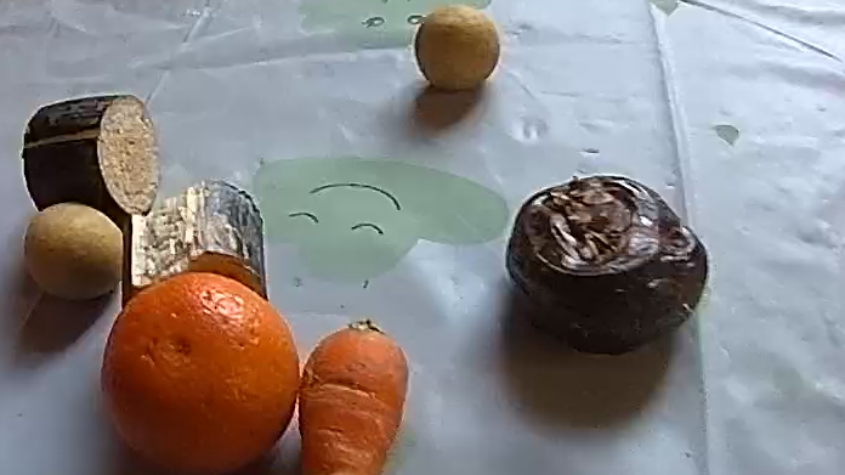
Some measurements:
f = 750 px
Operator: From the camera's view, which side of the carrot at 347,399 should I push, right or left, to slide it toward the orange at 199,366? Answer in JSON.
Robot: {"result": "right"}
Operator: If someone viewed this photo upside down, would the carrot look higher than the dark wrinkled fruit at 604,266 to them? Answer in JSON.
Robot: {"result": "yes"}
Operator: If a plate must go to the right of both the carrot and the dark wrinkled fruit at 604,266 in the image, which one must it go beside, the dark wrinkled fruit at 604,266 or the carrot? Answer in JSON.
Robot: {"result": "the dark wrinkled fruit"}
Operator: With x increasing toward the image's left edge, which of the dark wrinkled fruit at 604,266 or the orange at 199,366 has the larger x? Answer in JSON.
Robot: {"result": "the orange"}
